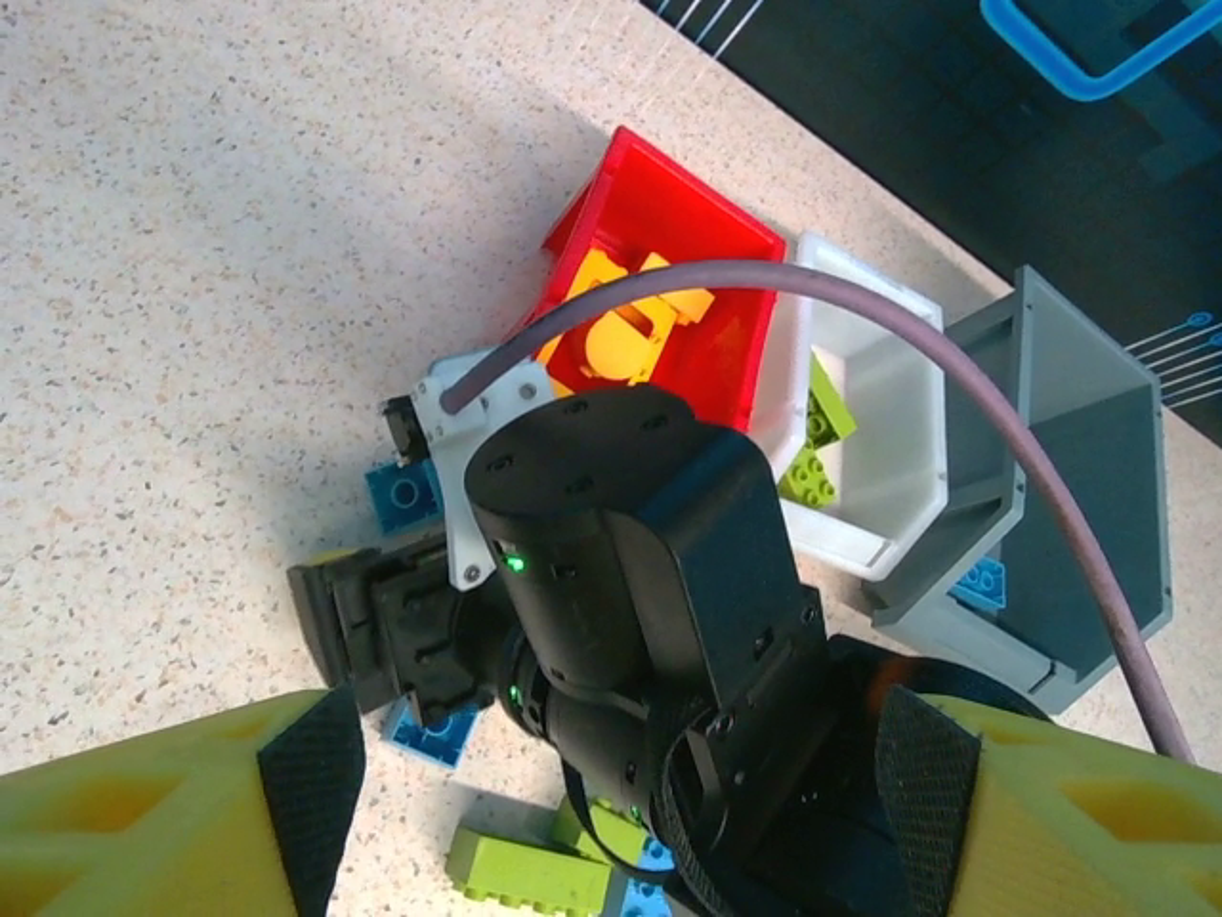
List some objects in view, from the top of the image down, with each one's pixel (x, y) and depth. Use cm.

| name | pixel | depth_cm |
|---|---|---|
| blue plastic basket | [1165, 46] | 50.2 |
| red plastic bin | [638, 203] | 43.1 |
| yellow toy brick | [596, 268] | 41.5 |
| yellow toy brick | [690, 306] | 44.6 |
| yellow toy brick | [625, 344] | 39.2 |
| green toy brick | [825, 402] | 47.7 |
| gray plastic bin | [1093, 407] | 56.1 |
| white plastic bin | [888, 478] | 47.1 |
| blue toy brick | [982, 589] | 51.1 |
| green toy brick | [484, 868] | 30.1 |

